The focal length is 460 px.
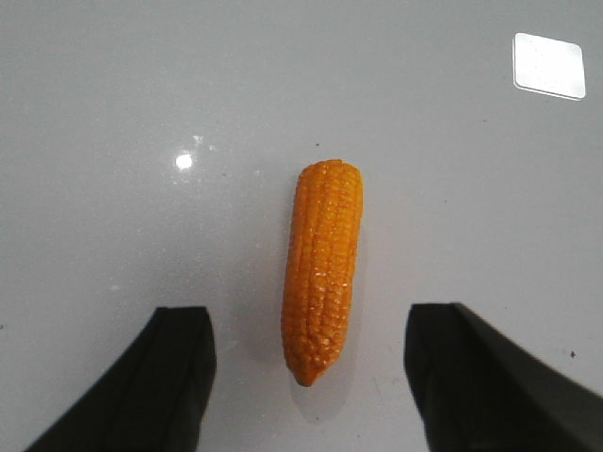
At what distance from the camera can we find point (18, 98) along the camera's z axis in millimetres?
336

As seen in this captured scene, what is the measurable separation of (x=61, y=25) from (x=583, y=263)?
0.43 metres

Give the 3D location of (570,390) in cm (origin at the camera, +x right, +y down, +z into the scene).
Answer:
(4.3, 2.7, 7.3)

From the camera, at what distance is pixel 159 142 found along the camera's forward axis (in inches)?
13.06

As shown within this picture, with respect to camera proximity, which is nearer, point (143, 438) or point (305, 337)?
point (143, 438)

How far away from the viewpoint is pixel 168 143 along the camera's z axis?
33.2 cm

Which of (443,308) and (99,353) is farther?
(99,353)

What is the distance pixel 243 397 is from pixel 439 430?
191 millimetres

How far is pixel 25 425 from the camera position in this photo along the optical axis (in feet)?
0.81

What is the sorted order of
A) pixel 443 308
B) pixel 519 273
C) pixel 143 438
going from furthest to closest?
pixel 519 273, pixel 443 308, pixel 143 438

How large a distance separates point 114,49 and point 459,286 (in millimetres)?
311

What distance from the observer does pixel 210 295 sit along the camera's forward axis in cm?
28.6

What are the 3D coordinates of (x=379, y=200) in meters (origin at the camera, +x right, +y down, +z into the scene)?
(0.057, -0.011, 0.327)

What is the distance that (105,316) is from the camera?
275mm

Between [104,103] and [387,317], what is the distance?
9.90 inches

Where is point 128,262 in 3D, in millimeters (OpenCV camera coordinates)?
(-106, 29, 291)

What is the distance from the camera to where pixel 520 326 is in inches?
11.62

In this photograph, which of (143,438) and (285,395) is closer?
(143,438)

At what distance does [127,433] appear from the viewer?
0.232 ft

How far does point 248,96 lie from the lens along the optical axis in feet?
1.17

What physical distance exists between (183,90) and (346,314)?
0.21 m

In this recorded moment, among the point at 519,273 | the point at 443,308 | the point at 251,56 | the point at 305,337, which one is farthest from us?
the point at 251,56

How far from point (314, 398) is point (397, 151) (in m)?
0.18
